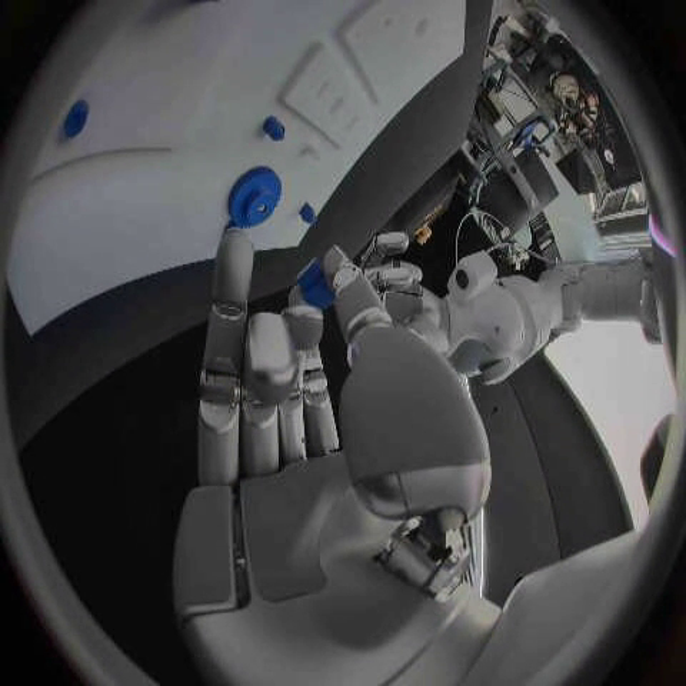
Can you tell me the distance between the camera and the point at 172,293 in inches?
7.44

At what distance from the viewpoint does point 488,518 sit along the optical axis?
116.8cm

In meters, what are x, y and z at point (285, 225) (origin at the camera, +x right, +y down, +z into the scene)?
(-0.077, -0.141, 0.261)

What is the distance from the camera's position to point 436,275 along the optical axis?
242.0 centimetres

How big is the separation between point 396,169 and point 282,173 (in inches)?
11.58

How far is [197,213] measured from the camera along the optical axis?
5.43 inches

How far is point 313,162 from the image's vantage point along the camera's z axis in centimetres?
19.2

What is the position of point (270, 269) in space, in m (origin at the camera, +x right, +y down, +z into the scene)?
(-0.129, -0.116, 0.355)

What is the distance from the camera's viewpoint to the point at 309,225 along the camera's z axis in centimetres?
30.9

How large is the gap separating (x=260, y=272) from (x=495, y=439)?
2459mm

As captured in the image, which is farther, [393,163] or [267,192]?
[393,163]

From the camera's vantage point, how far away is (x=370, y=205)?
0.428 metres

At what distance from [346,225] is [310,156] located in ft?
0.881

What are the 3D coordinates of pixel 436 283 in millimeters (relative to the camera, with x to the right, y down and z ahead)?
(1391, -671, 2450)

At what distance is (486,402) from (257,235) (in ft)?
8.976

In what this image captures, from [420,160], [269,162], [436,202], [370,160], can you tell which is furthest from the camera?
[436,202]

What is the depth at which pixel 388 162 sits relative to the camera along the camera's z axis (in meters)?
0.298

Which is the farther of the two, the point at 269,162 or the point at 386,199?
the point at 386,199

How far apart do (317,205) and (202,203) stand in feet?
0.610

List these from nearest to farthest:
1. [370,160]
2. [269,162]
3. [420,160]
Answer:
1. [269,162]
2. [370,160]
3. [420,160]

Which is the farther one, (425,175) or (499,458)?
(499,458)

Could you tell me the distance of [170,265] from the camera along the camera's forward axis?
0.154m

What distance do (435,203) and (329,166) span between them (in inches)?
53.75
